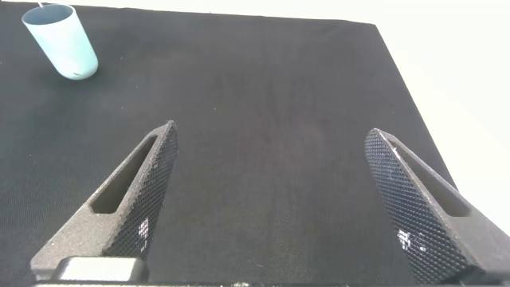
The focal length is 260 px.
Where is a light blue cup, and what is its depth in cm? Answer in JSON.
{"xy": [53, 17], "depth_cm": 40.6}
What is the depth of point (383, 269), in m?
0.267
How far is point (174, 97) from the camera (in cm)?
43.1
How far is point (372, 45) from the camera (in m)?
0.563
